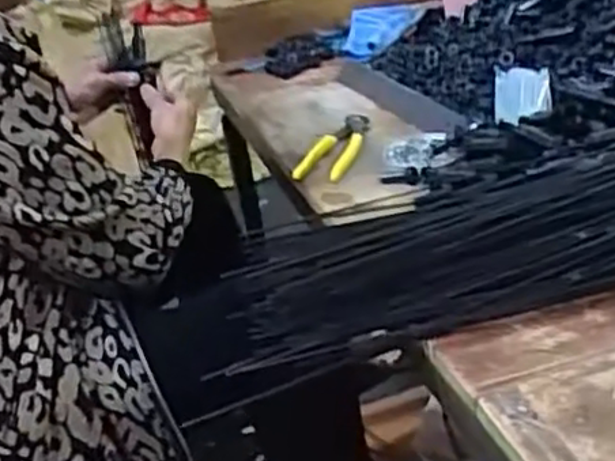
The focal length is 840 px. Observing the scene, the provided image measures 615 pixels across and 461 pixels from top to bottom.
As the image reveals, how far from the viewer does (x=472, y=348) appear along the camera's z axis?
1.930 ft

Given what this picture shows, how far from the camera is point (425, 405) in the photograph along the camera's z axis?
1549 mm

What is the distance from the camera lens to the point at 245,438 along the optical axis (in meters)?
1.471

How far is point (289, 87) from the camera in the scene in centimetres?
113.8

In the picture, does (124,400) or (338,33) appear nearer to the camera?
(124,400)

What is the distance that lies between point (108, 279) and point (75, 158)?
13.0cm

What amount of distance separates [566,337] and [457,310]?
7.9cm

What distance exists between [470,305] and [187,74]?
6.311ft

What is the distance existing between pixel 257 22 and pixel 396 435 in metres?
0.789

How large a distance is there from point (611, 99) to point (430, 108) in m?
0.222

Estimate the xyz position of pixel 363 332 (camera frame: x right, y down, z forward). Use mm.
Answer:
(42, 76, 619)

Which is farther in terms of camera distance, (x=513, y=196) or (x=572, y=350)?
(x=513, y=196)

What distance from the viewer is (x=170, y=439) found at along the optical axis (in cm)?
85.2

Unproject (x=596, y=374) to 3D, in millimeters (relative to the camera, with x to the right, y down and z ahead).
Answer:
(189, 94, 540)

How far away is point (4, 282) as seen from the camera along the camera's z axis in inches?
31.93

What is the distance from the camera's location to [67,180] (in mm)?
781

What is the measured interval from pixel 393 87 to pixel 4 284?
0.517m

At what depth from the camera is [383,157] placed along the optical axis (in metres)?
0.893

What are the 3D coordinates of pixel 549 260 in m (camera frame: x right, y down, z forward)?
(0.180, 0.022, 0.617)

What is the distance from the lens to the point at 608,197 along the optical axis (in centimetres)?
65.4

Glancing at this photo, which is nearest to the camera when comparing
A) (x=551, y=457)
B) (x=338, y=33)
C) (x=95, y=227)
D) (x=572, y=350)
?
(x=551, y=457)

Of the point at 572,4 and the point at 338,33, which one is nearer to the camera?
the point at 572,4

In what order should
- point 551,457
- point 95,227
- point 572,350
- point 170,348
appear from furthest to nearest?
point 170,348, point 95,227, point 572,350, point 551,457
